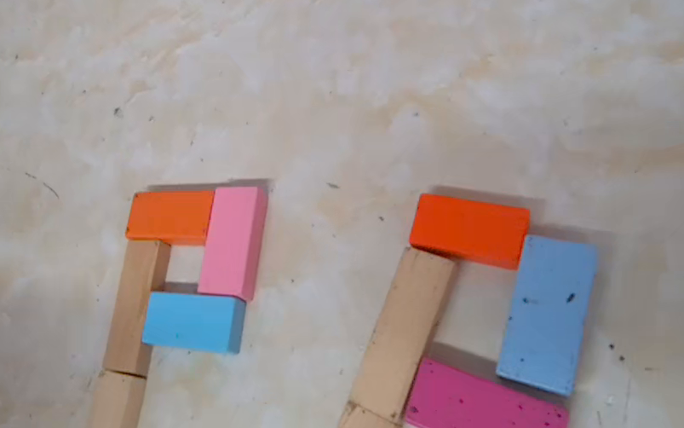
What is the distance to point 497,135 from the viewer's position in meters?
0.316

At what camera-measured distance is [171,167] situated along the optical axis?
36.8 cm

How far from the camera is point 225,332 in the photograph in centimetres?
30.3

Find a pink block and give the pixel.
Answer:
(234, 240)

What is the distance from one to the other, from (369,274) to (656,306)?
0.122 metres

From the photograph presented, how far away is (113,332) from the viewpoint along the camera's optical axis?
321 millimetres

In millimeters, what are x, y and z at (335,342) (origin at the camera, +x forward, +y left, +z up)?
(300, 6, -62)

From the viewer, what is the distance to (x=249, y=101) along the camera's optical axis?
369 millimetres

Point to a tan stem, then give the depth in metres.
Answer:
(374, 409), 0.271 metres

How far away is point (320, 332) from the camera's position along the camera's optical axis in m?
0.304

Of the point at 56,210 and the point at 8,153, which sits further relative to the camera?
the point at 8,153

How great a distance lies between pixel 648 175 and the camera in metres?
0.290

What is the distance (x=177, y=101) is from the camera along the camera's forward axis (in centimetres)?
38.6

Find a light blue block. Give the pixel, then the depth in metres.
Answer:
[195, 321], 0.309 metres

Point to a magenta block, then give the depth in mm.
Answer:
(486, 419), 257 mm

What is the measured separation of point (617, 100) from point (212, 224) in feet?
0.695

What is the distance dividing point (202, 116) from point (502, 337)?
0.728 ft

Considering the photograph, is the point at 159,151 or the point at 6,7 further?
the point at 6,7

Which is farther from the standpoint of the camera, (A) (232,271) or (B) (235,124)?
(B) (235,124)

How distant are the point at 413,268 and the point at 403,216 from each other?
0.034 meters

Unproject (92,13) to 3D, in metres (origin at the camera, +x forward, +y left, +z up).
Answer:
(0.446, 0.207, 0.155)

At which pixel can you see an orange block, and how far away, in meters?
[469,229], 0.290 meters
